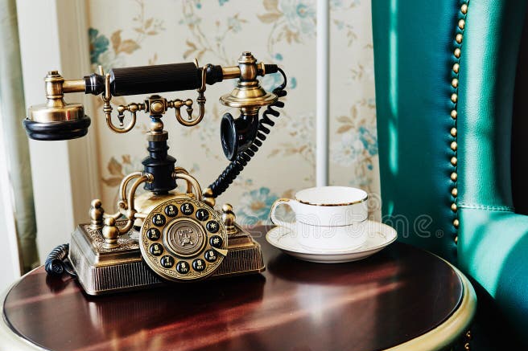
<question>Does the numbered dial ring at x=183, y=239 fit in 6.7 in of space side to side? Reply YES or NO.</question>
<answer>YES</answer>
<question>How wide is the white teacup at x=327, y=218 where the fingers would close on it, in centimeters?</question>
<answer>about 7.7 cm</answer>
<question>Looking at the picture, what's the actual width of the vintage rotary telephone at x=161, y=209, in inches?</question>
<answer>about 10.4 in</answer>
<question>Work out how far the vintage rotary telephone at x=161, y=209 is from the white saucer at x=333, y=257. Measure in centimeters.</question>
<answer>about 22.4 cm</answer>
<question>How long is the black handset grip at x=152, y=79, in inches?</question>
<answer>about 5.8 in</answer>
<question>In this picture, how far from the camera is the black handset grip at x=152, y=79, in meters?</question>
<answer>about 1.124 m</answer>
